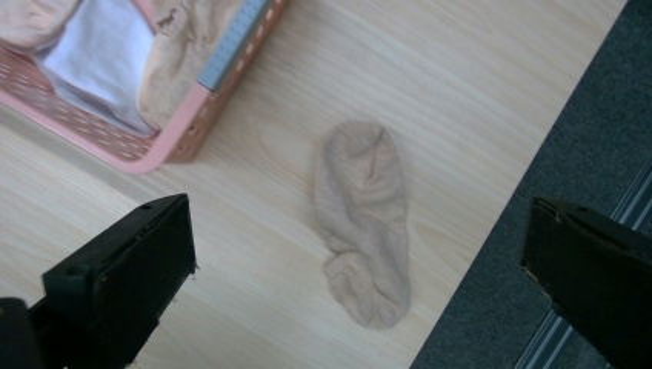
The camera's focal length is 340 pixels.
| the beige sock at x=362, y=220 grasp width (m) | 0.07 |
| real distance the beige sock at x=362, y=220 to the white cloth at x=100, y=59 (m) | 0.23 |
| real length of the beige sock at x=362, y=220 (m) | 0.17 |
